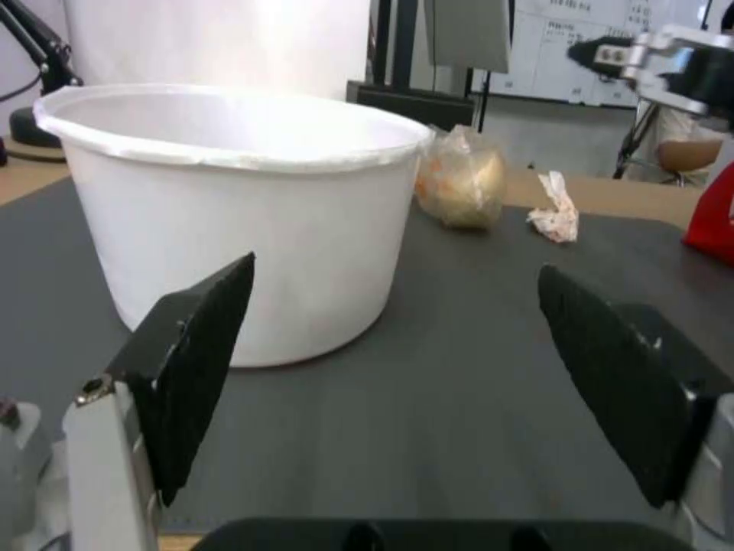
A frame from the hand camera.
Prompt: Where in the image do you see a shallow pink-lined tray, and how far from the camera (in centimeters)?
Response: The camera can't see the shallow pink-lined tray from here.

Prompt: what depth is the bowl @ (229, 213) at
Reply in plain English.
Response: The camera is 14.0 cm from the bowl @ (229, 213).

